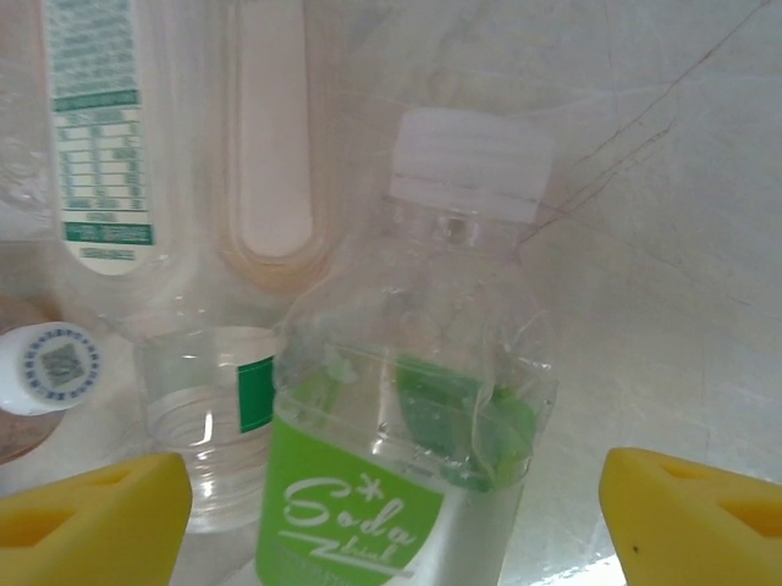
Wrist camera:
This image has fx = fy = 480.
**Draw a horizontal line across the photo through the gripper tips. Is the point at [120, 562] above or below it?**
below

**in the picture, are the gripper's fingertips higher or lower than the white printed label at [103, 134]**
lower

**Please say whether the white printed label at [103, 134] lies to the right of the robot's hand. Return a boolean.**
false

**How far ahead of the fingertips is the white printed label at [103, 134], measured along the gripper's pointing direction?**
3.6 cm

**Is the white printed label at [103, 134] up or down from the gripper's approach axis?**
up

